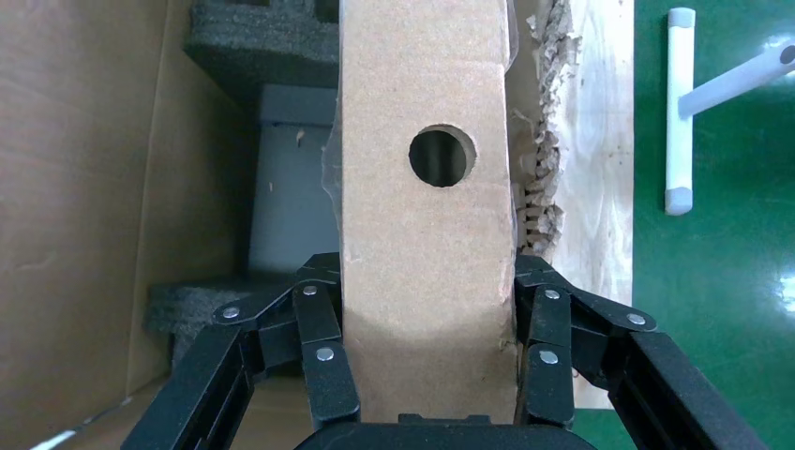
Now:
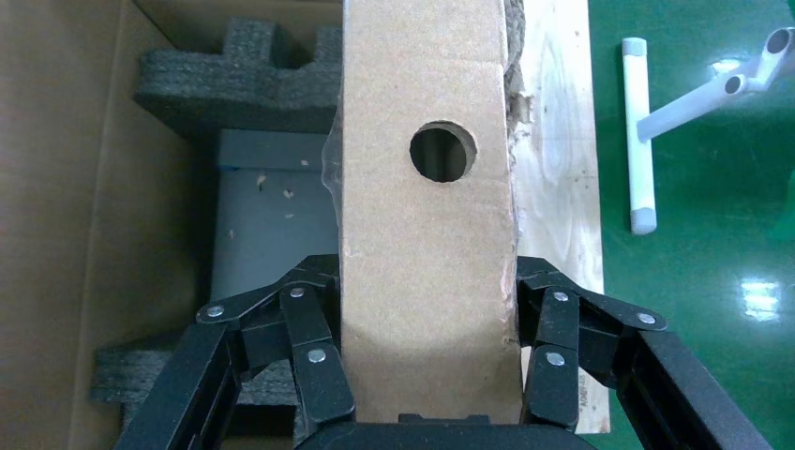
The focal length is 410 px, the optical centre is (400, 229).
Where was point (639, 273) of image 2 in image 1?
[670, 254]
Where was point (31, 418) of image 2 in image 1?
[98, 337]
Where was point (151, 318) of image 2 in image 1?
[196, 262]
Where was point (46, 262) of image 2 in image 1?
[109, 196]
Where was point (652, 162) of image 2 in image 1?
[692, 140]
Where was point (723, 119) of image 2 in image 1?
[773, 96]
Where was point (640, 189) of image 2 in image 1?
[677, 168]
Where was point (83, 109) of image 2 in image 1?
[141, 55]
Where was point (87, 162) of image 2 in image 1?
[143, 107]
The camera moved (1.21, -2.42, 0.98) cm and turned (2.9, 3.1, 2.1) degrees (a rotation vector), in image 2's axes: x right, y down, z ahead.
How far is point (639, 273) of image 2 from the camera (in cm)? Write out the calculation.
In image 1: (670, 254)
Lens distortion: small
Corrected for the turn = (670, 254) rotated by (-2.9, -3.1, -2.1) degrees = (641, 264)
Parallax in y = 264 - 273 = -9 px, too small to triangulate
Depth by eye ≈ 108.0 cm
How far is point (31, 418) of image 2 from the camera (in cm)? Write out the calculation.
In image 1: (98, 337)
Lens distortion: small
Corrected for the turn = (98, 337) rotated by (-2.9, -3.1, -2.1) degrees = (62, 377)
Parallax in y = 377 - 418 = -41 px
Pixels from centre = 377 - 229 = 148 px
Depth = (focal length · move down - pixels from centre · move ahead) / parallax = (410 · (-2.42) - 148 · 0.98) / (-41) = (-992.2 - 145.04) / (-41) = -1137.24 / (-41) = 27.7 cm
